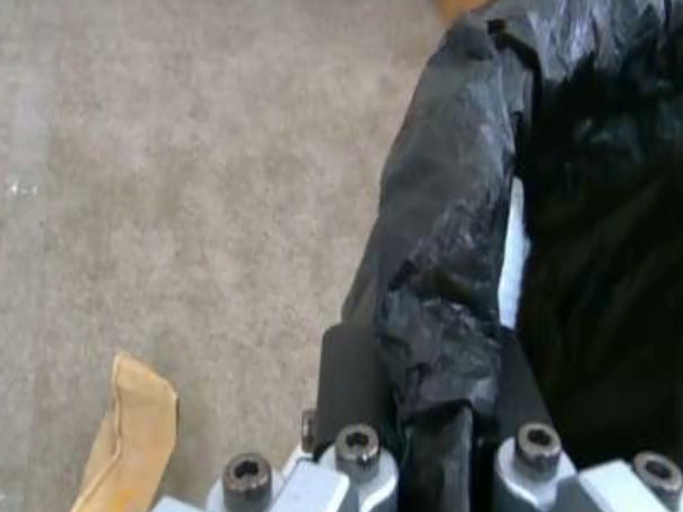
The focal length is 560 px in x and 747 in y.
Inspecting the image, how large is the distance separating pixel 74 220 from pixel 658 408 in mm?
721

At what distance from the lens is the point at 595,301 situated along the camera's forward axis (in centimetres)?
19.9

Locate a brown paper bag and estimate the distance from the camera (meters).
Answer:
(107,470), 0.517 meters

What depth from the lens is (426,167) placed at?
125 mm

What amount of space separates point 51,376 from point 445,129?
60.5 cm

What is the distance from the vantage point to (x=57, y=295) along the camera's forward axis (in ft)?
2.209

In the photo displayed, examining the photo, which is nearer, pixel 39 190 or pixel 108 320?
pixel 108 320

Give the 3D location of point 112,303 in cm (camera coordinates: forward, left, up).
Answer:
(68.1, 27.6, -4.4)

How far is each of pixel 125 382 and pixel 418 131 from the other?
48.2 centimetres

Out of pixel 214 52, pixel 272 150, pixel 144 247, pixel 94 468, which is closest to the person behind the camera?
pixel 94 468

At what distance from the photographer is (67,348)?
2.088 feet

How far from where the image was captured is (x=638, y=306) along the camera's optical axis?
19.8 centimetres

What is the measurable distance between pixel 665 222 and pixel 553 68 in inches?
2.79

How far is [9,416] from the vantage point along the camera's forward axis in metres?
0.580

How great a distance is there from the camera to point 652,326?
0.650ft

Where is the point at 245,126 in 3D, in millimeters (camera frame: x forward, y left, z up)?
(914, 153, 154)

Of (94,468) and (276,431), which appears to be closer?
(94,468)

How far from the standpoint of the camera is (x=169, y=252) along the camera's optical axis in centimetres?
74.2
